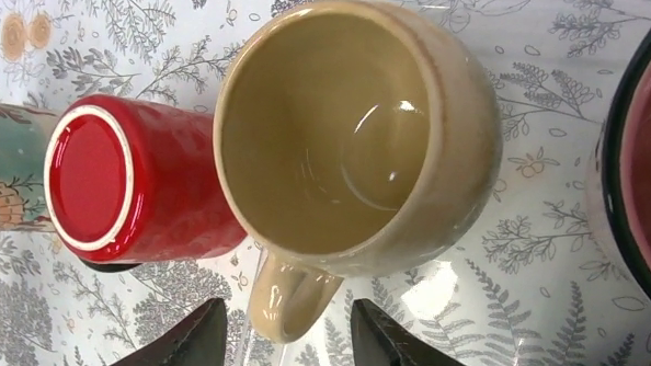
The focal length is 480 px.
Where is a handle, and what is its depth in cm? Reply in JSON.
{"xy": [294, 289], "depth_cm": 17.8}
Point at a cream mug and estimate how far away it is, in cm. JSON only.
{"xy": [358, 141], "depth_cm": 21.9}
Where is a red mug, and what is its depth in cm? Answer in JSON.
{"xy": [139, 209], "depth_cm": 21.1}
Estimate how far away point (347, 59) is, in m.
0.175
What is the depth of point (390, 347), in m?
0.099
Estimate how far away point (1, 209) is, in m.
0.293
